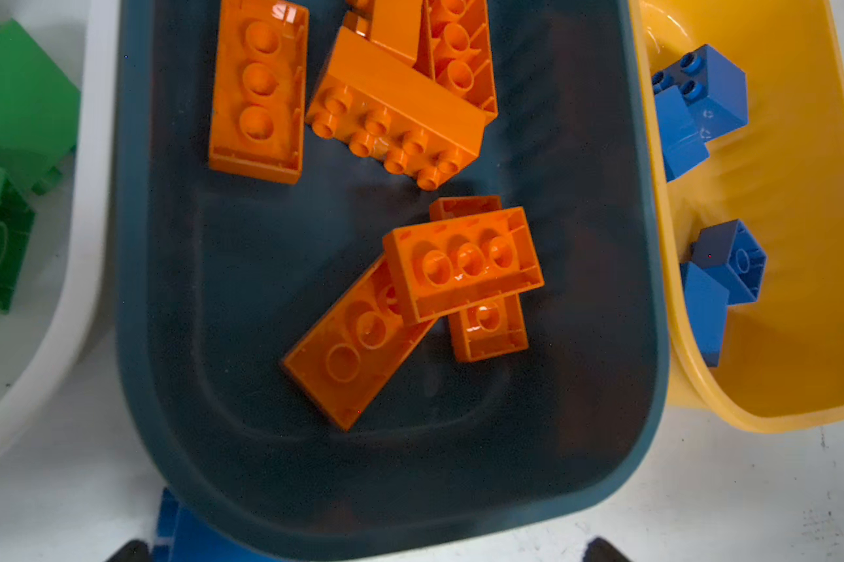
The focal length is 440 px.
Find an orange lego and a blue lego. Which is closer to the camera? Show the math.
Orange lego: pixel (263, 27), depth ≈ 16.3 cm
Blue lego: pixel (729, 253), depth ≈ 23.6 cm
Compare the depths: 16.3 < 23.6
Closer: orange lego
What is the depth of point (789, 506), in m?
0.271
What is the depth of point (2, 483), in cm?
12.8
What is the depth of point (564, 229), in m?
0.182
